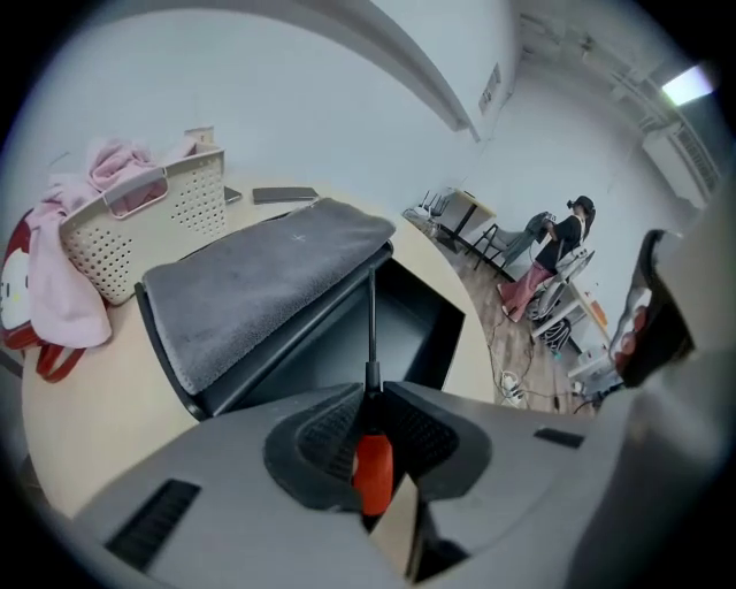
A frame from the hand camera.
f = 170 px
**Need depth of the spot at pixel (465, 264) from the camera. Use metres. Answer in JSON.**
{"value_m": 2.03}

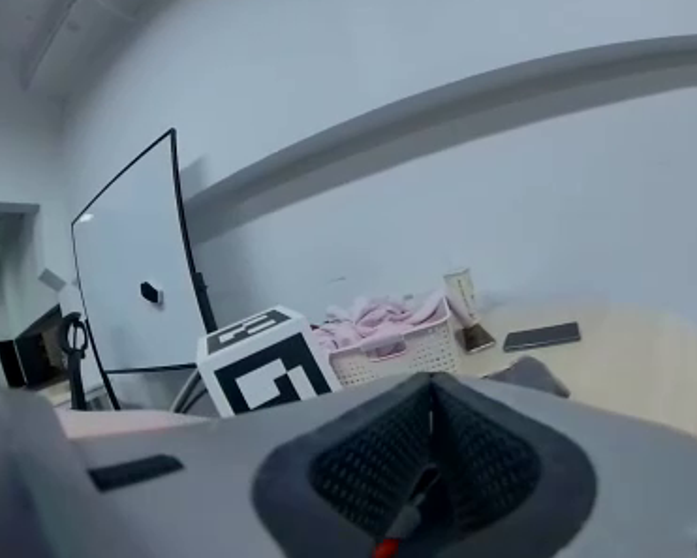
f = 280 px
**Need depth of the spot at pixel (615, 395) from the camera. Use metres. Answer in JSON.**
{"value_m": 0.26}

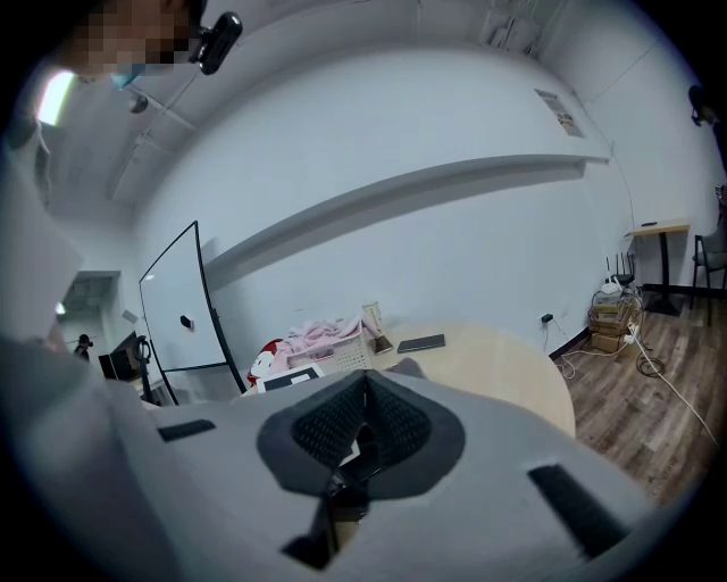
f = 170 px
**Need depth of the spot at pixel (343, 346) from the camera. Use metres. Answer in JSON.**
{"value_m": 0.45}

